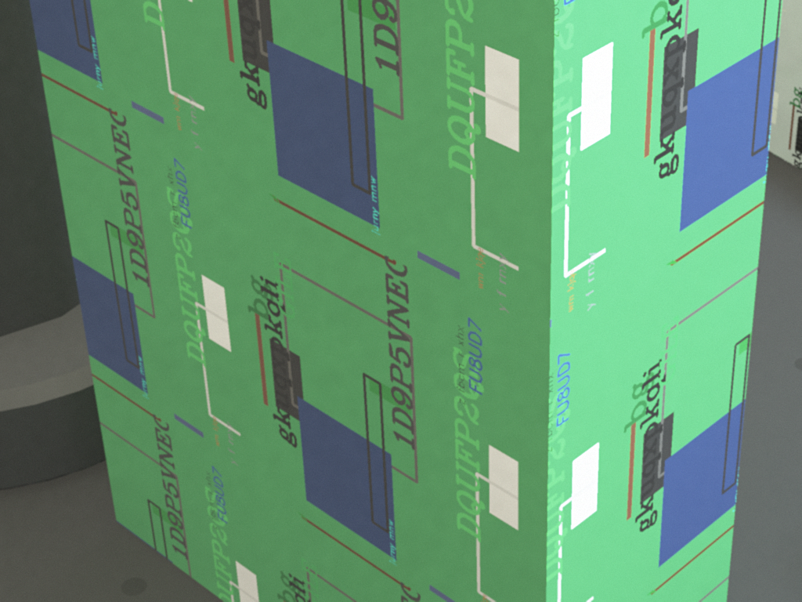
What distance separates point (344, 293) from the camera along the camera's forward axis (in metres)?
0.38

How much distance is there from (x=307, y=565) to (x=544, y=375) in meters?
0.12

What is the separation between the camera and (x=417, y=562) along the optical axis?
1.331ft

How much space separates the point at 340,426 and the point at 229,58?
3.36 inches

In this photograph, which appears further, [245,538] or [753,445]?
[753,445]

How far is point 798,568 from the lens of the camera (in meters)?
0.49

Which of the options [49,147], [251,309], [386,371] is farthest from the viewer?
[49,147]

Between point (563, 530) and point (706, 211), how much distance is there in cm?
7.0

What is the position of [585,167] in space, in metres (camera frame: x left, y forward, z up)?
(-0.032, 0.323, 0.023)

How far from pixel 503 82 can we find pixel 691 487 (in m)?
0.13

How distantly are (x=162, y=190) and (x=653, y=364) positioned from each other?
0.12 metres

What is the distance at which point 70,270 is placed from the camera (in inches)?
20.89

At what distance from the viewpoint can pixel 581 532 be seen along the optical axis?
1.230ft

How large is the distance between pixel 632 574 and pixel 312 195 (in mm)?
109

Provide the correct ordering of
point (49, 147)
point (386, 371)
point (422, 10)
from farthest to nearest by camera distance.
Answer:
point (49, 147)
point (386, 371)
point (422, 10)

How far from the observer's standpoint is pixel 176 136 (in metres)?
0.40

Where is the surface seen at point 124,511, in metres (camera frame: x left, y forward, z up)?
(0.076, 0.505, -0.058)

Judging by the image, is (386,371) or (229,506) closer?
(386,371)

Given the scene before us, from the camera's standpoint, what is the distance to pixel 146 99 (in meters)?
0.40

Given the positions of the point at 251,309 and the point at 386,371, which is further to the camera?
the point at 251,309

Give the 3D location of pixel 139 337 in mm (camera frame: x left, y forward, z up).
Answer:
(64, 454, -9)

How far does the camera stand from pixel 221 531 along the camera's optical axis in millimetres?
468

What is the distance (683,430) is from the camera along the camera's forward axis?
0.39 m
